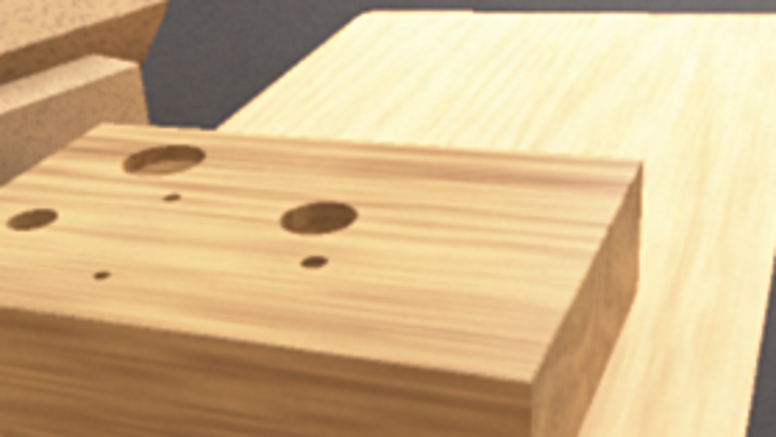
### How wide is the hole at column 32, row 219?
Approx. 1.6 cm.

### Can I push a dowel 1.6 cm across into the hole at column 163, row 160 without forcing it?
Yes.

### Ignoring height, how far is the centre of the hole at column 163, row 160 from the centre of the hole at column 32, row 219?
Approx. 5.2 cm.

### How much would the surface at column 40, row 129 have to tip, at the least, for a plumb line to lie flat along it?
Approx. 0°.

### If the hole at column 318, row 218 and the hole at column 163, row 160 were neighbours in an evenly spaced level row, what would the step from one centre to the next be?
Approx. 7.5 cm.

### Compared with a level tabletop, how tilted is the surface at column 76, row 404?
Approx. 90°.

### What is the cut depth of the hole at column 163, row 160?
Approx. 0.6 cm.

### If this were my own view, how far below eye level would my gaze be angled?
Approx. 24°.

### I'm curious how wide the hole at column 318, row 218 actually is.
Approx. 2.2 cm.

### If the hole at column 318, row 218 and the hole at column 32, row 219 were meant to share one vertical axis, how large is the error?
Approx. 8.6 cm.

